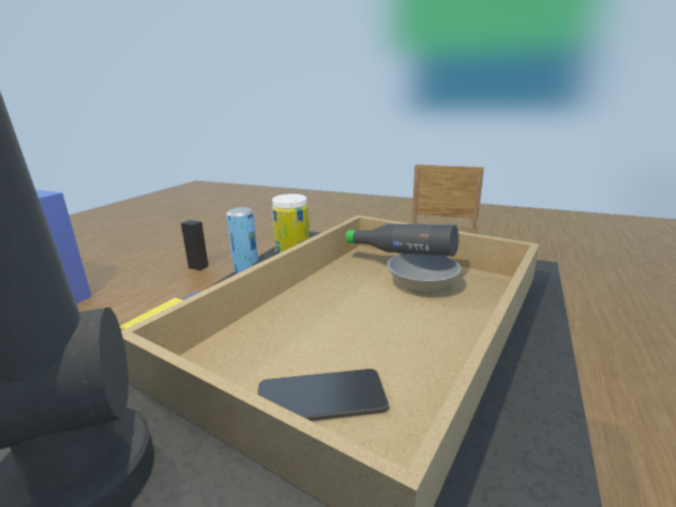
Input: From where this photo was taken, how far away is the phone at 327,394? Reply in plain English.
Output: Maybe 48.2 centimeters.
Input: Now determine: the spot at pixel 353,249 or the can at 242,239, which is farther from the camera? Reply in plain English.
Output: The spot at pixel 353,249.
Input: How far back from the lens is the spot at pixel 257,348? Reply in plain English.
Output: 58.8 centimeters or so.
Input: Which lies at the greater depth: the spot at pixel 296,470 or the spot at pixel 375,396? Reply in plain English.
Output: The spot at pixel 375,396 is deeper.
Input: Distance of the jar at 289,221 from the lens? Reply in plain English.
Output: The depth is 87.9 centimeters.
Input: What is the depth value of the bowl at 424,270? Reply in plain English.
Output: 80.7 centimeters.
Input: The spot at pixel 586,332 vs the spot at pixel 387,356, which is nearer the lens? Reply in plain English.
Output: The spot at pixel 387,356 is closest.
